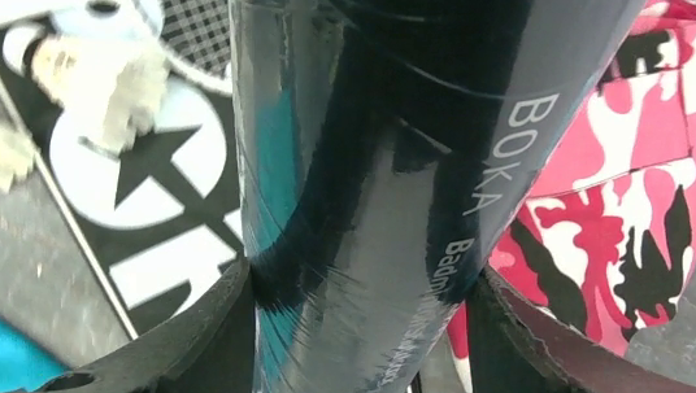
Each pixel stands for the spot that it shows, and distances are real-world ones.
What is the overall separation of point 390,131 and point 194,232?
0.32 meters

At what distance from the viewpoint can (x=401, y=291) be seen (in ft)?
0.34

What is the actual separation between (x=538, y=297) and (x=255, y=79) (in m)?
0.37

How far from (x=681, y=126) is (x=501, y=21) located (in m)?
0.44

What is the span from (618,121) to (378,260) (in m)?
0.38

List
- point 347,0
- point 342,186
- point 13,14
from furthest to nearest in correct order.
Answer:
point 13,14 → point 342,186 → point 347,0

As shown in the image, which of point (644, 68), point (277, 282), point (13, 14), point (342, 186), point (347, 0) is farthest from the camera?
point (644, 68)

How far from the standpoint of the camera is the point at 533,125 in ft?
0.24

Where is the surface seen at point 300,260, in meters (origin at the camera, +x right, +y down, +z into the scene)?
(-0.009, 0.012, 0.104)

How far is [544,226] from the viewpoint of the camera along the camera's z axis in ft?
1.34

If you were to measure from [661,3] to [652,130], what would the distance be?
0.11m

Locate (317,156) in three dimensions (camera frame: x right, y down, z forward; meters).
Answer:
(-0.004, -0.006, 0.081)

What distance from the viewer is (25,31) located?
0.33m

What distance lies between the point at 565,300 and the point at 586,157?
0.352ft

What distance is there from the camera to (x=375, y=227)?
3.48 inches

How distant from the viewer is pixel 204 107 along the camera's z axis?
0.37 meters

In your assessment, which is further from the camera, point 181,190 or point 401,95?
point 181,190

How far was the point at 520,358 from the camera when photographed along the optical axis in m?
0.09

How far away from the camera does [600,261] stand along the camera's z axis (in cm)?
42.4

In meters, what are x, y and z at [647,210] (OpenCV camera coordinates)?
(0.235, 0.011, 0.429)

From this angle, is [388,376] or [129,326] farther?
[129,326]

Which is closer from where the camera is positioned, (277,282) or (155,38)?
(277,282)

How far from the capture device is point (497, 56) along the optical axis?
6.3 centimetres
